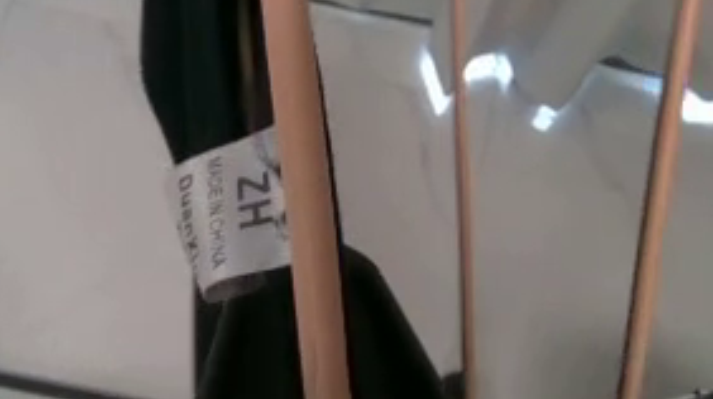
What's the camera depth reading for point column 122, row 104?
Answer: Approximately 1.27 m.
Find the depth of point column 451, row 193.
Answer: Close to 1.28 m.
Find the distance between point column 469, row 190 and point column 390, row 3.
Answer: Roughly 0.33 m.
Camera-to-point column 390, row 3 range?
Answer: About 1.36 m.
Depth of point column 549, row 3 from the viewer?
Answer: Its depth is about 1.23 m.
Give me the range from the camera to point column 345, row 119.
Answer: It's about 1.31 m away.
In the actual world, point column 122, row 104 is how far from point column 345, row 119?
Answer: 0.35 m or so.
